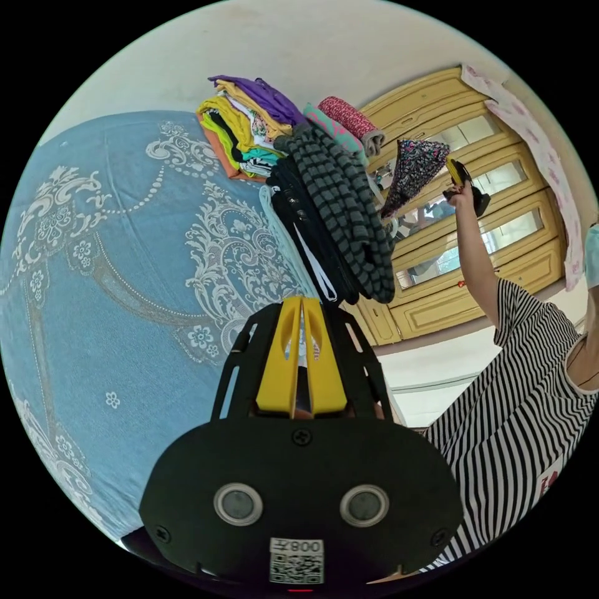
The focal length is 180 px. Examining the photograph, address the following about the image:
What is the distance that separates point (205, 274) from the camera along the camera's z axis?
38.7cm

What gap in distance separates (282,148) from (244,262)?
1.235 feet

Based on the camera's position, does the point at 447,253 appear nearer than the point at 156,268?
No

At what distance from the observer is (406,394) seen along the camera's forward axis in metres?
2.290

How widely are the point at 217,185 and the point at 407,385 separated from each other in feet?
9.880

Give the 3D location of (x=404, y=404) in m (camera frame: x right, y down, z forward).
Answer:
(1.748, 1.701, 2.415)

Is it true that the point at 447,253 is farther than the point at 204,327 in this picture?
Yes

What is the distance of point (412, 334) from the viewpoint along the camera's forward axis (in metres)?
1.898

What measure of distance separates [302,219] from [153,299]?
0.440 meters

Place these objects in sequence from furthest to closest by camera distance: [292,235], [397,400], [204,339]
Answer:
[397,400], [292,235], [204,339]

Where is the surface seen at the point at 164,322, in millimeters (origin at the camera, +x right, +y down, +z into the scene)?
(-280, 37, 292)

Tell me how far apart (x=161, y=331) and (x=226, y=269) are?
0.729 ft

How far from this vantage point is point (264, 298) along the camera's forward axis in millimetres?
490

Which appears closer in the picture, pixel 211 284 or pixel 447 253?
pixel 211 284

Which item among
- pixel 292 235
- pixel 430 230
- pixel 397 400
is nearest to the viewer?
pixel 292 235

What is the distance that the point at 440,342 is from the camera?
1.554 m

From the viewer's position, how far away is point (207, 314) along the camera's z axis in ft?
1.193

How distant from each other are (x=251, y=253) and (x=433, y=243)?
1.619 metres

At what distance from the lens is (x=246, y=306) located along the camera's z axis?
0.442 m

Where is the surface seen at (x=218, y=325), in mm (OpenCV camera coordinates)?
(-191, 48, 376)

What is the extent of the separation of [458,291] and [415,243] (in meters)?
0.657

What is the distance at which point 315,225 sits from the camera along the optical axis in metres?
0.477

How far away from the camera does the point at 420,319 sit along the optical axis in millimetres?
1736
